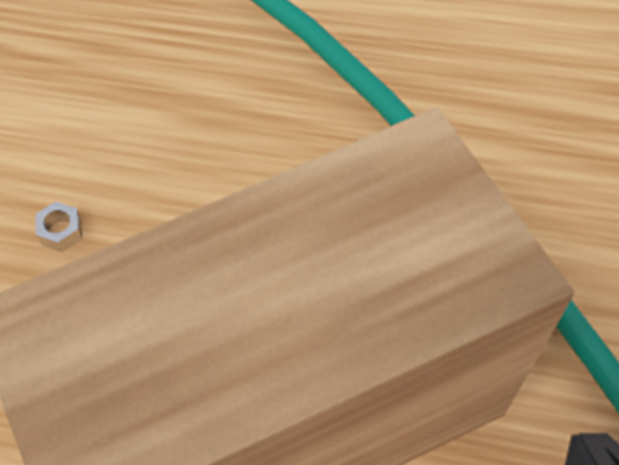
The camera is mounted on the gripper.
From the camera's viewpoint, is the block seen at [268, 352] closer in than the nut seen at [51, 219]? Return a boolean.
true
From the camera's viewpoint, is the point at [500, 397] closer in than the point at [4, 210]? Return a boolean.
true
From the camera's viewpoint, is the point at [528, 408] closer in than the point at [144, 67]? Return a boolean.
true
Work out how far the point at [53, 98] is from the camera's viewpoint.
23.6 centimeters
